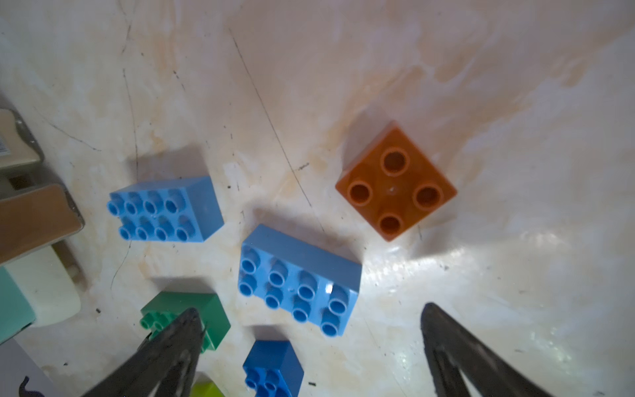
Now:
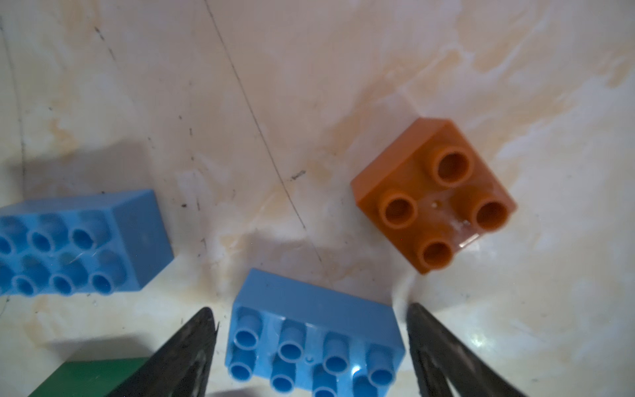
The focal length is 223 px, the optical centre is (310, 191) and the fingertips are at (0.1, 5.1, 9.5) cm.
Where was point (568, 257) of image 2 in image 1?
[540, 240]
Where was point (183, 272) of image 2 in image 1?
[230, 234]
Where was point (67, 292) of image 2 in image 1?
[163, 239]
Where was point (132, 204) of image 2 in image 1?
[197, 185]
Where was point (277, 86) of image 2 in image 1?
[286, 102]
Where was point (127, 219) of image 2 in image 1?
[194, 195]
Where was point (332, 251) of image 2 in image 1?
[331, 224]
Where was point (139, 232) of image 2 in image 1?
[202, 203]
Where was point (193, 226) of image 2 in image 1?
[236, 201]
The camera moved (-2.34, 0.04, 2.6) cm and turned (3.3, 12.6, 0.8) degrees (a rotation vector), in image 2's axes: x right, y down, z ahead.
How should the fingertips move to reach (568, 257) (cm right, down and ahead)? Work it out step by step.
In image 1: (540, 240)
Lens distortion: small
Corrected for the turn = (540, 240) rotated by (-3.3, -12.6, -0.8) degrees = (459, 242)
Shift in x = 459 - 568 = -109 px
Pixels from centre = 459 - 310 = 149 px
Depth = (focal length * move right - pixels from centre * move ahead) / shift = (223 * (-2.34) - 149 * 2.6) / (-109) = (-521.82 - 387.4) / (-109) = -909.22 / (-109) = 8.3 cm
Right of the camera: about 9.7 cm
Down from the camera: about 2.3 cm
From the fingertips = (right, down, depth) - fingertips = (9.7, 2.3, 8.3) - (0.1, 5.1, 9.5) = (9.6, -2.8, -1.2) cm
Would closing now pinch that exact spot? no
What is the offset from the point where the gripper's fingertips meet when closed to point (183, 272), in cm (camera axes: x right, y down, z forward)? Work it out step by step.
In image 1: (230, 234)
Lens distortion: small
Corrected for the turn = (230, 234) rotated by (-3.3, -12.6, -0.8) degrees = (168, 255)
Shift in y = 255 - 272 = -17 px
Pixels from centre = 255 - 191 = 64 px
Depth = (focal length * move down - pixels from centre * move ahead) / shift = (223 * 0.04 - 64 * 2.6) / (-17) = (8.92 - 166.4) / (-17) = -157.48 / (-17) = 9.3 cm
Right of the camera: about -5.3 cm
Down from the camera: about 3.2 cm
From the fingertips = (right, down, depth) - fingertips = (-5.3, 3.2, 9.3) - (0.1, 5.1, 9.5) = (-5.4, -1.9, -0.2) cm
Would closing now pinch that exact spot? no
